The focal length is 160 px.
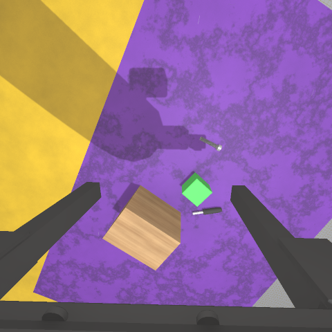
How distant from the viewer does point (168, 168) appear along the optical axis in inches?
10.22

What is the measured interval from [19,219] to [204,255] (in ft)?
1.130

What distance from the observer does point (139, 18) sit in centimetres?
21.1

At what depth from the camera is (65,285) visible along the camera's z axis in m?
0.348

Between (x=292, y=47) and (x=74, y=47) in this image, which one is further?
(x=74, y=47)

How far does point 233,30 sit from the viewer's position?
202mm

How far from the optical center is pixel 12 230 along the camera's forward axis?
323 mm

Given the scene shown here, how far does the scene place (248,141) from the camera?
0.235 m

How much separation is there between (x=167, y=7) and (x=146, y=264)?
334 millimetres

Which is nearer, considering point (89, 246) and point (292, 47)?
point (292, 47)

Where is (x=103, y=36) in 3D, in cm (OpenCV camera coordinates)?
(-8.1, -17.2, 22.2)

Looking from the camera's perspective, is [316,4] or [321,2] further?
[321,2]

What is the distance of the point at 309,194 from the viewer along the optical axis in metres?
0.246

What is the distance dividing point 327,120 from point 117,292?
48.2 centimetres

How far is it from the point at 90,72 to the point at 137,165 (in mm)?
146

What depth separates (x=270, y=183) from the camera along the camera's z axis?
0.248 m

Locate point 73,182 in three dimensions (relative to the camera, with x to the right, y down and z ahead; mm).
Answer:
(-152, 27, 284)

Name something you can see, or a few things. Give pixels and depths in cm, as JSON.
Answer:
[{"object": "block", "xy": [146, 229], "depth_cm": 20.8}, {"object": "bolt", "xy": [211, 144], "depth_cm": 23.6}, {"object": "cube", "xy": [195, 190], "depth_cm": 23.1}, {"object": "plug", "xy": [209, 211], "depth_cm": 26.3}]
